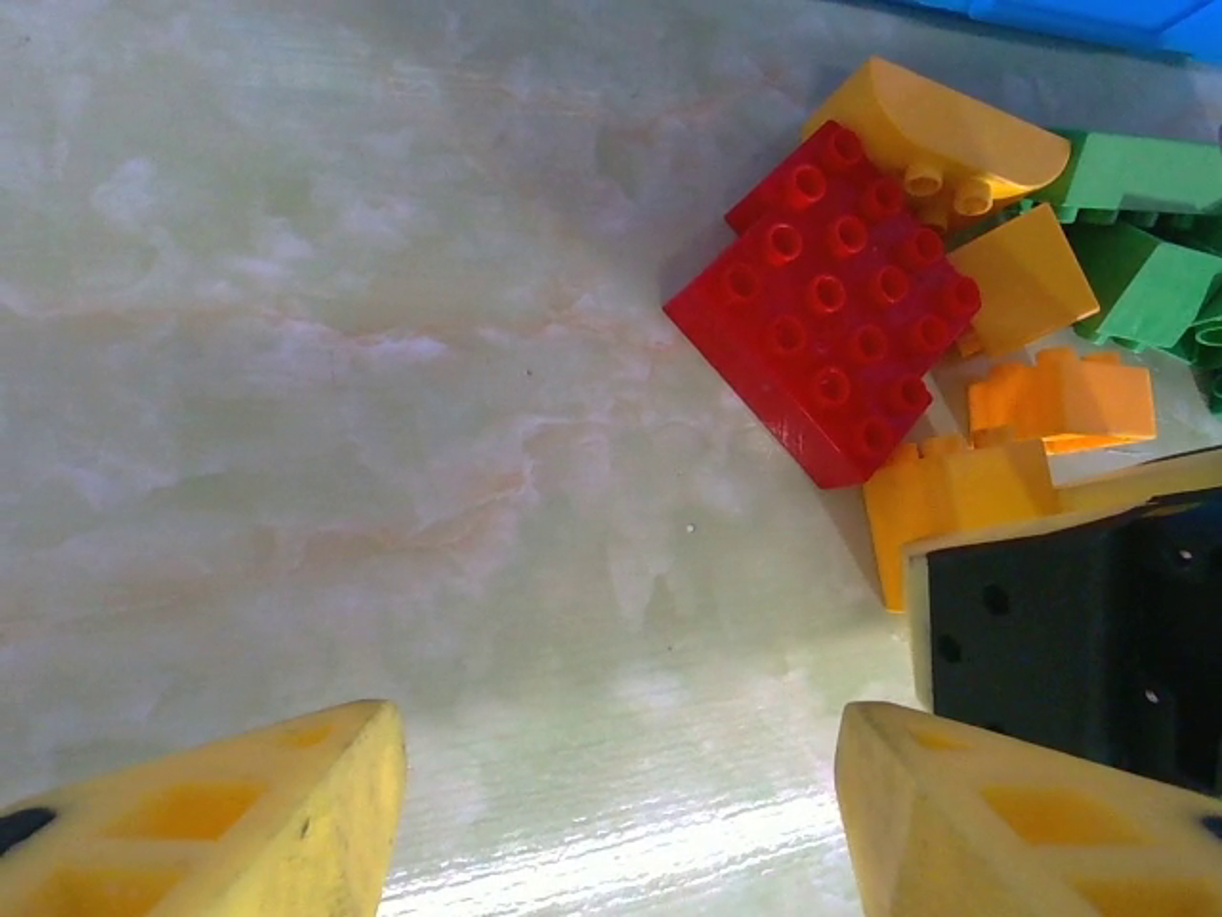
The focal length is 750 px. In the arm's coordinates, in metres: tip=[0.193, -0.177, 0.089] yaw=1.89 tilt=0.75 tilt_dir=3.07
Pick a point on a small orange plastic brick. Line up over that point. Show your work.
Small orange plastic brick: at (1093, 402)
Going straight down, the gripper lands at: (504, 647)
Offset right in the image ≈ 0.142 m
Offset up in the image ≈ 0.062 m
Image right, in the arm's axes = (cos(yaw), sin(yaw)) = (cos(1.89), sin(1.89)) = (-0.314, 0.949)
Image up, in the arm's axes = (-sin(yaw), cos(yaw)) = (-0.949, -0.314)
Move = offset right × image right + offset up × image up = 0.142 × (-0.314, 0.949) + 0.062 × (-0.949, -0.314) = (-0.103, 0.115) m
Target = tip + move = (0.193, -0.177) + (-0.103, 0.115) = (0.090, -0.062) m
Length of the move = √((-0.103)² + 0.115²) = 0.154 m
Lined up before the move (within 0.02 m)? 0.154 ≥ 0.02, so no
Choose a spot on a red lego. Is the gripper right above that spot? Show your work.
Red lego: at (833, 304)
Going straight down, the gripper lands at: (504, 647)
Offset right in the image ≈ 0.071 m
Offset up in the image ≈ 0.081 m
Image right, in the arm's axes = (cos(yaw), sin(yaw)) = (cos(1.89), sin(1.89)) = (-0.314, 0.949)
Image up, in the arm's axes = (-sin(yaw), cos(yaw)) = (-0.949, -0.314)
Move = offset right × image right + offset up × image up = 0.071 × (-0.314, 0.949) + 0.081 × (-0.949, -0.314) = (-0.099, 0.042) m
Target = tip + move = (0.193, -0.177) + (-0.099, 0.042) = (0.094, -0.135) m
Length of the move = √((-0.099)² + 0.042²) = 0.108 m
Lined up (within 0.02 m)? 0.108 ≥ 0.02, so no
